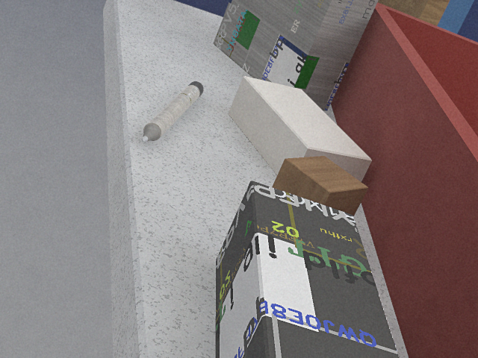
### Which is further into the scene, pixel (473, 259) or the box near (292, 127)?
the box near (292, 127)

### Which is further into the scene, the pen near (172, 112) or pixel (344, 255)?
the pen near (172, 112)

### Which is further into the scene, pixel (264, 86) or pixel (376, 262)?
pixel (264, 86)

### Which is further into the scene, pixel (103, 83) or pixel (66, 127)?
pixel (103, 83)

